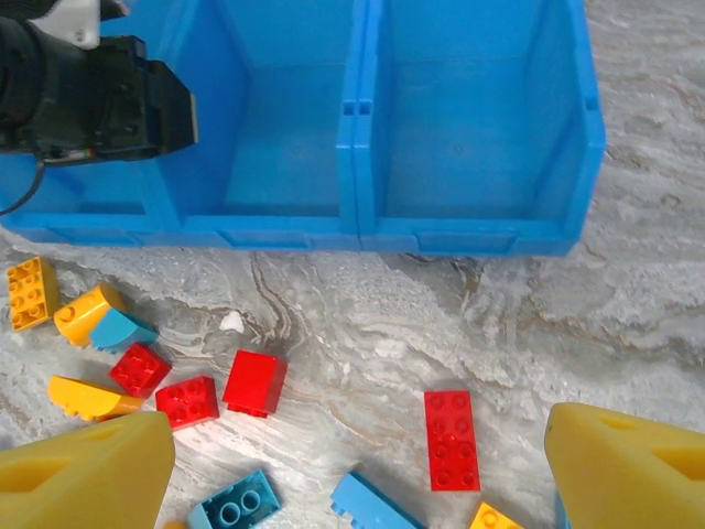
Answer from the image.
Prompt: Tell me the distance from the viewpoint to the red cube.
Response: approx. 30.6 cm

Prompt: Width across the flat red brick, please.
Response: approx. 3.2 cm

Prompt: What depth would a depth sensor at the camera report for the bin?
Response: approx. 39.7 cm

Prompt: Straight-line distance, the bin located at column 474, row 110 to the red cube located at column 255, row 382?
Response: approx. 30.5 cm

